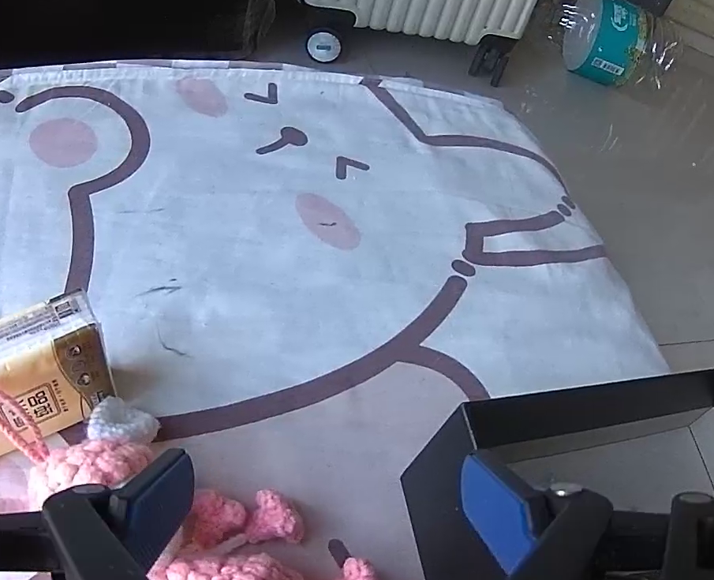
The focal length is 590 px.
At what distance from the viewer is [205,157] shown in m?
0.36

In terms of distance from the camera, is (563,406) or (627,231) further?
(627,231)

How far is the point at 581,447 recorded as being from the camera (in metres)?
0.28

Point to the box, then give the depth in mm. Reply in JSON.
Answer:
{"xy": [606, 428], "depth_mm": 267}

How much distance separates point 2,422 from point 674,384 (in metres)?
0.28

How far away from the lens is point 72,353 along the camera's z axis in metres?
0.20

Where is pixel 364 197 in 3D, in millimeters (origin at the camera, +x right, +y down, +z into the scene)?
(5, -58, 366)

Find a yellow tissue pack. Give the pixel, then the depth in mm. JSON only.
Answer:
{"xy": [14, 380], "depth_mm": 187}

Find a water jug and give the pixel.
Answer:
(606, 41)

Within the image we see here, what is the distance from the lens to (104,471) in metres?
0.17

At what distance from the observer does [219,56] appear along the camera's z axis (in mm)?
716

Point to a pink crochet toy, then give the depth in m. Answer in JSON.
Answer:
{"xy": [243, 578], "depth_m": 0.171}

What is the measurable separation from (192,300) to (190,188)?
0.279ft

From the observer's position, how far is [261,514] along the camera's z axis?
8.40 inches

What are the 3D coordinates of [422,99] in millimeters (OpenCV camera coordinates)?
(52, -150, 446)

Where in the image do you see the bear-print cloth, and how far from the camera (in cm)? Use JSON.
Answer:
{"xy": [211, 222], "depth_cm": 32.3}

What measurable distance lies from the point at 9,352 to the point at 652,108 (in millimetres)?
1175

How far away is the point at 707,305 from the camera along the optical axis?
0.69 m

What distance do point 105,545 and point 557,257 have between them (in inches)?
13.80

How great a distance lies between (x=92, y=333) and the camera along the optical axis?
204mm

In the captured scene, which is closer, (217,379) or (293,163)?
(217,379)
